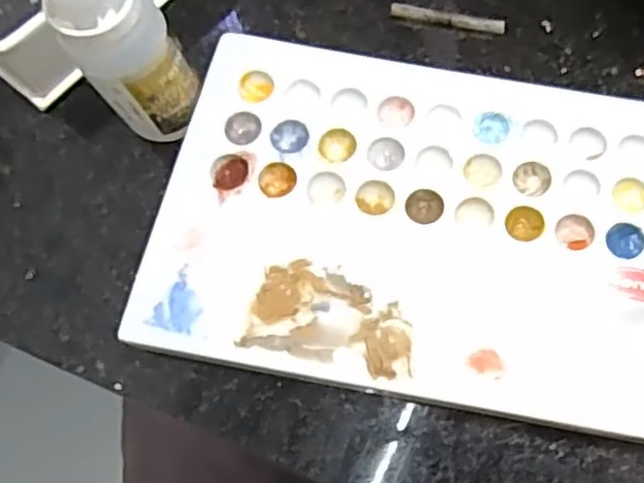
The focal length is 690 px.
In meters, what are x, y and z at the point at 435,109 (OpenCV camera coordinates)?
(0.033, -0.038, 0.198)

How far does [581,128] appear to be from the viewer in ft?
0.62

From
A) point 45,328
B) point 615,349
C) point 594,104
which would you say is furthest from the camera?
point 45,328

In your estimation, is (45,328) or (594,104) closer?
(594,104)

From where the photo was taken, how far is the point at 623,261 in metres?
0.17

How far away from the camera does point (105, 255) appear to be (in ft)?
0.69

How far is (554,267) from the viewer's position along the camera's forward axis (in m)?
0.18

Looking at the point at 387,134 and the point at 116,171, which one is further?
the point at 116,171

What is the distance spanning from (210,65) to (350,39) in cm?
4.3

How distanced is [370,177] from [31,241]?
9.8cm

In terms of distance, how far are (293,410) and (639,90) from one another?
139 millimetres

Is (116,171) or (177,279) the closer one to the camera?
(177,279)

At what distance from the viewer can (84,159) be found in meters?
0.22

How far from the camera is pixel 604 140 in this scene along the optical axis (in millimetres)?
185

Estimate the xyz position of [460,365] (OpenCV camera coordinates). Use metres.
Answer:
(0.035, 0.031, 0.172)

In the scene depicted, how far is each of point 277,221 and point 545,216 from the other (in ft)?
0.24

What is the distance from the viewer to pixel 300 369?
0.18 m

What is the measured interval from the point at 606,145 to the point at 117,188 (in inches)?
5.55

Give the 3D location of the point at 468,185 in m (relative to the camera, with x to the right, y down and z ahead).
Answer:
(0.041, -0.016, 0.189)

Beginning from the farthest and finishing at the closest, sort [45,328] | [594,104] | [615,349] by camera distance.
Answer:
[45,328] > [594,104] > [615,349]

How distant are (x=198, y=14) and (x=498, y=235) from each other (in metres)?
0.12

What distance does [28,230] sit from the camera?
0.718ft

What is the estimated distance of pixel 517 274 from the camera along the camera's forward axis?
178 millimetres
